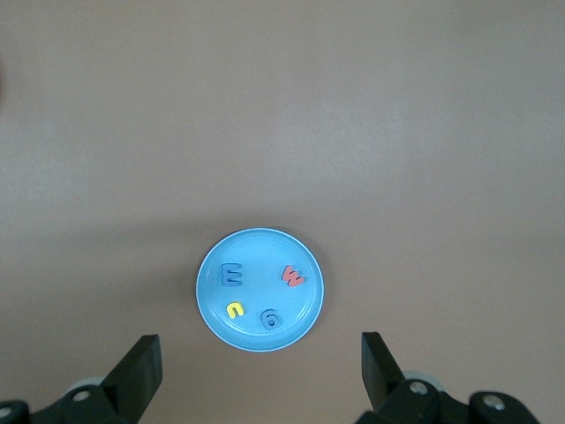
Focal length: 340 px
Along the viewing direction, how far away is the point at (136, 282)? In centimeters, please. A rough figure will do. About 55cm.
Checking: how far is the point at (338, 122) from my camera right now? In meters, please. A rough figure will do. About 0.53m.
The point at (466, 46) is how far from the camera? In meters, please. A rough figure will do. About 0.52m.
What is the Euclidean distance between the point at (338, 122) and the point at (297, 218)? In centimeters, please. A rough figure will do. About 16cm.
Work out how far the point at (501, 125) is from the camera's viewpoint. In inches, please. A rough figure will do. About 21in.
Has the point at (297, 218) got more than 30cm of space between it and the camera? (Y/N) Y.
